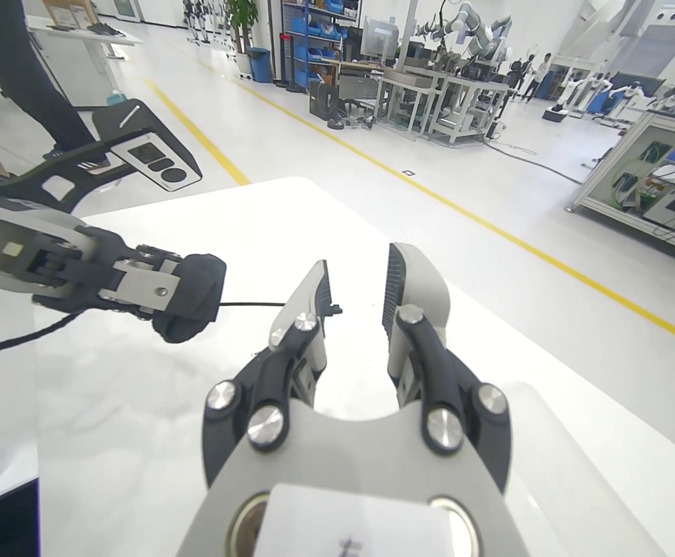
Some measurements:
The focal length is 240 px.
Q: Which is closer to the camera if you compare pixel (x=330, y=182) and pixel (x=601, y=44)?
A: pixel (x=330, y=182)
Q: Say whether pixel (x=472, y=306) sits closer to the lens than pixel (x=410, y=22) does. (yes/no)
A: yes
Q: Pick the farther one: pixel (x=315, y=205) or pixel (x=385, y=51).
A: pixel (x=385, y=51)
